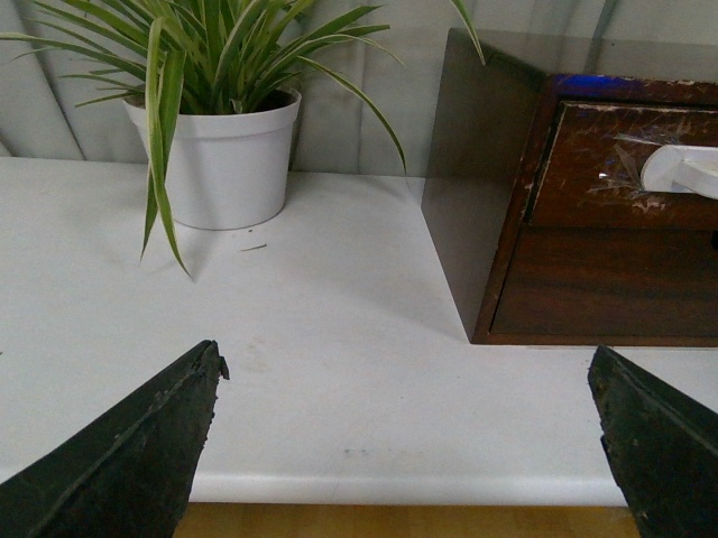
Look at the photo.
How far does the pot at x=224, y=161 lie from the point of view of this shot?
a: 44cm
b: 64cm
a

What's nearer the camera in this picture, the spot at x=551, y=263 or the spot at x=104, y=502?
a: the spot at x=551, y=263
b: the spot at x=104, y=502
b

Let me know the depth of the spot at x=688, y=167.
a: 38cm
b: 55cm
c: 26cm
c

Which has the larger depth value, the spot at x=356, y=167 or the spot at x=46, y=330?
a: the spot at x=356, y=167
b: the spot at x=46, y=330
a

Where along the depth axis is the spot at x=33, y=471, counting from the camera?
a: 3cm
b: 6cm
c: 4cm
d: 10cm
b

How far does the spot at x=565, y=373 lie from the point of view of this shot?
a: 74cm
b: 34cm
b

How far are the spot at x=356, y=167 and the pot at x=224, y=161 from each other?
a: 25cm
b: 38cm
a

